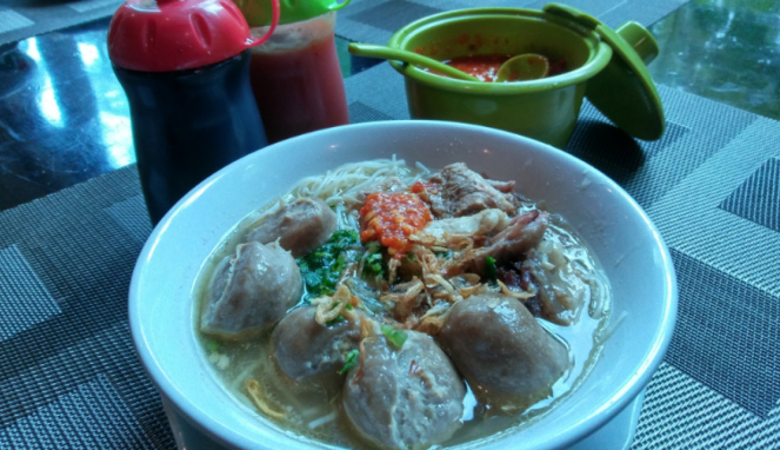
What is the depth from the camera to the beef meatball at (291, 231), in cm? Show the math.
Edges: (245, 241), (320, 199)
True size across the view ≈ 3.5 cm
Size in pixels = sqrt((320 - 245)^2 + (241 - 199)^2) = 86 px
Focal length ≈ 630 px
Distance from the camera = focal length * true size / size in pixels = 630 * 3.5 / 86 = 25.6 cm
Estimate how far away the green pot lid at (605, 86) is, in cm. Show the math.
Edges: (546, 4), (660, 137)
True size across the view ≈ 10.2 cm
Size in pixels = sqrt((660 - 546)^2 + (137 - 4)^2) = 175 px
Distance from the camera = focal length * true size / size in pixels = 630 * 10.2 / 175 = 36.7 cm
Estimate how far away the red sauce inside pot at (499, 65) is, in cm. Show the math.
Edges: (448, 65), (564, 61)
True size across the view ≈ 7.3 cm
Size in pixels = sqrt((564 - 448)^2 + (65 - 61)^2) = 116 px
Distance from the camera = focal length * true size / size in pixels = 630 * 7.3 / 116 = 39.6 cm
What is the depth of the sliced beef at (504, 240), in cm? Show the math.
Edges: (444, 273), (548, 216)
True size across the view ≈ 4.5 cm
Size in pixels = sqrt((548 - 444)^2 + (273 - 216)^2) = 119 px
Distance from the camera = focal length * true size / size in pixels = 630 * 4.5 / 119 = 23.8 cm
